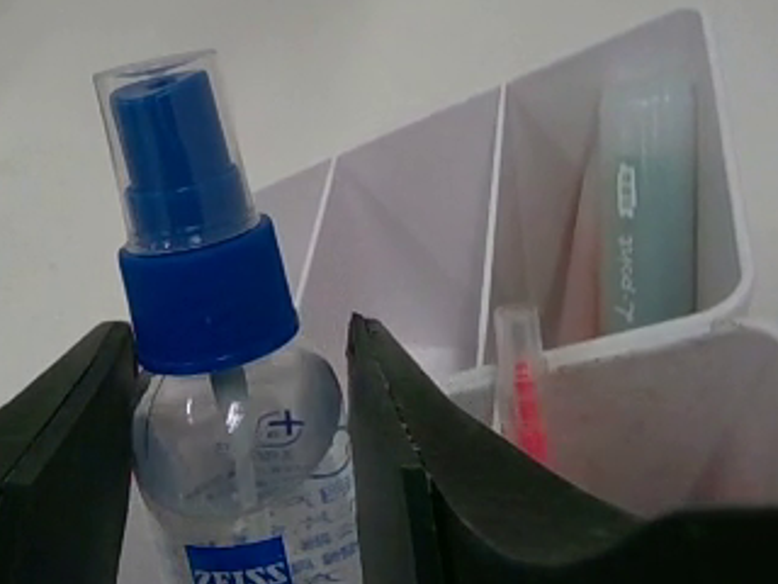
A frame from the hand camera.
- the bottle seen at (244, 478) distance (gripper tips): 1.0in
